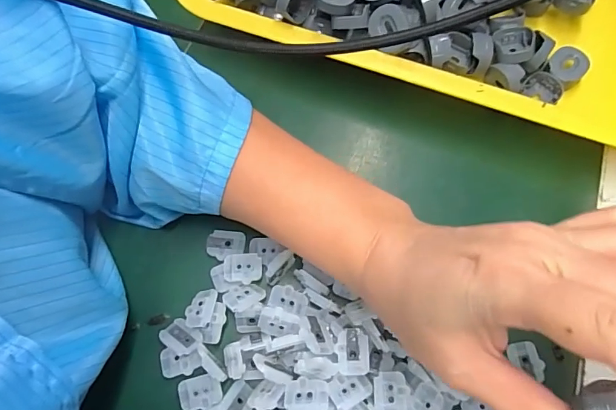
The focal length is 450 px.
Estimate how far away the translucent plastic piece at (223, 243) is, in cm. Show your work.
Edge pixels: (205, 245), (246, 245)
Real span ≈ 2.4 cm
Apparent span = 246 − 205 = 41 px
Depth = focal length × real span ÷ apparent span = 450 × 2.4 ÷ 41 = 26.3 cm
